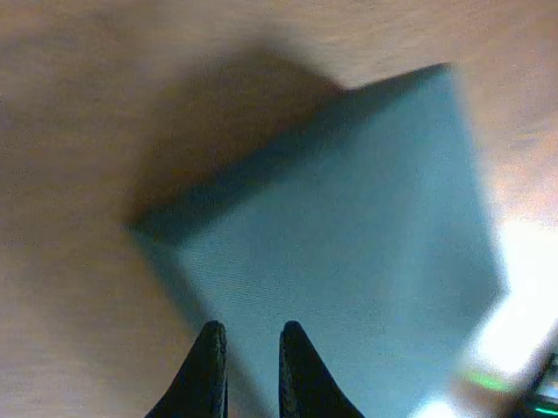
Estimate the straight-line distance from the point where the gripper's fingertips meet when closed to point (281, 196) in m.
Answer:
0.079

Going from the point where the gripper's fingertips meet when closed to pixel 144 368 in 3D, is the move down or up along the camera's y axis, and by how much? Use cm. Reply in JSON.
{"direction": "down", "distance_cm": 6.2}

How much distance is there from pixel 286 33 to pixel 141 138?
0.129 m

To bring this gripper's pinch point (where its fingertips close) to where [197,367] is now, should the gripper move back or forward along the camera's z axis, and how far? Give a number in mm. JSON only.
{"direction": "back", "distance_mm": 23}

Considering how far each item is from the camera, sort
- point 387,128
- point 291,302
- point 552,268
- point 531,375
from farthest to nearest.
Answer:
point 552,268 > point 531,375 > point 387,128 > point 291,302

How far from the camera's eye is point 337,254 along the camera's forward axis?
0.602 ft

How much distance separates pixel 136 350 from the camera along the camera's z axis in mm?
219

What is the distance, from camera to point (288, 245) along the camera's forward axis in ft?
0.549

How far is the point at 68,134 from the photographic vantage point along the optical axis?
0.191m

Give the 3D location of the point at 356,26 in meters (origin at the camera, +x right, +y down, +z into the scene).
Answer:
(0.061, -0.145, 0.301)

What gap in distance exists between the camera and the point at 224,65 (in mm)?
239

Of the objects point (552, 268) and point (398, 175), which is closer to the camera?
point (398, 175)

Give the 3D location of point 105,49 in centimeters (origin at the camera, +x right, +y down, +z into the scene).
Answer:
(-9.3, -8.6, 19.8)

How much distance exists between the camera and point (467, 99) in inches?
15.66

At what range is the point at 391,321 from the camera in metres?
0.209

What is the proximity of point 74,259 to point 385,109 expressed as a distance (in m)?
0.182

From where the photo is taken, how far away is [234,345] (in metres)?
0.157

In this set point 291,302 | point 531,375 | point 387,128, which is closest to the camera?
point 291,302

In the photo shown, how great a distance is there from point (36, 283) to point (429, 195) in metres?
0.219

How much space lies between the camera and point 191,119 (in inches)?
8.99

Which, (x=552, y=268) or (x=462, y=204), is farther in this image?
(x=552, y=268)

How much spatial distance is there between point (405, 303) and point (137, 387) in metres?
0.164

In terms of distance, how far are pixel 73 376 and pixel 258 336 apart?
0.382 feet

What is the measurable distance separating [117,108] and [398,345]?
204mm

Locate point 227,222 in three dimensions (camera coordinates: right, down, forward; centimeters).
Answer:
(-2.1, 0.5, 15.0)

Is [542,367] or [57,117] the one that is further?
[542,367]

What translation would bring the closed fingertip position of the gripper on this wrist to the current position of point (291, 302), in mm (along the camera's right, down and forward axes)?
(10, 8, 75)
